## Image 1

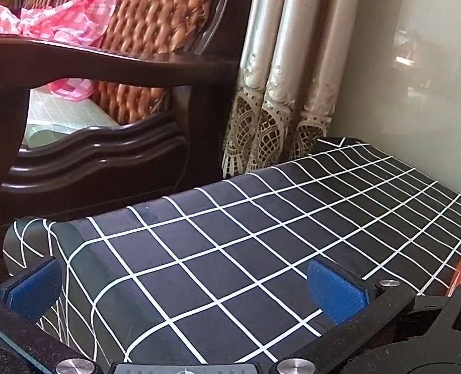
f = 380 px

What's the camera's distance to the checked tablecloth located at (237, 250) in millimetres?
304

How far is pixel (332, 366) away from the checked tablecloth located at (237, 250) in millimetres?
239

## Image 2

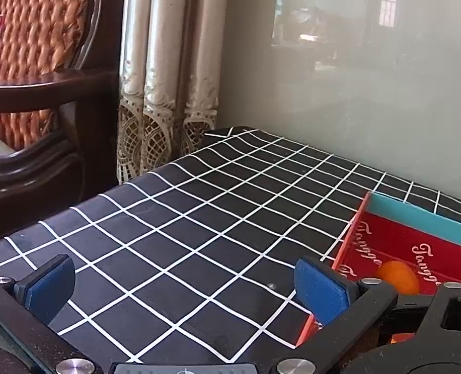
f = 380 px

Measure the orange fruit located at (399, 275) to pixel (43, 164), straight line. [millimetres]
641

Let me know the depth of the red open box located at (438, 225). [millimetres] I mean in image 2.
321

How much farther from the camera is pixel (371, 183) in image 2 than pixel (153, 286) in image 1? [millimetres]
273

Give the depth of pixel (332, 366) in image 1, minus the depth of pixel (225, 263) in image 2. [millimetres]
-254

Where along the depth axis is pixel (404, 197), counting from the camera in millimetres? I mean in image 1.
469

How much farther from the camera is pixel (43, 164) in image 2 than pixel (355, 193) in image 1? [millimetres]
213

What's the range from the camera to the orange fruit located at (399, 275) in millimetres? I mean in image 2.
268

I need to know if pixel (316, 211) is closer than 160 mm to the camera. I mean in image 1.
No.

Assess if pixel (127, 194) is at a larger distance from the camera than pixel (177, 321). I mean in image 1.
Yes.

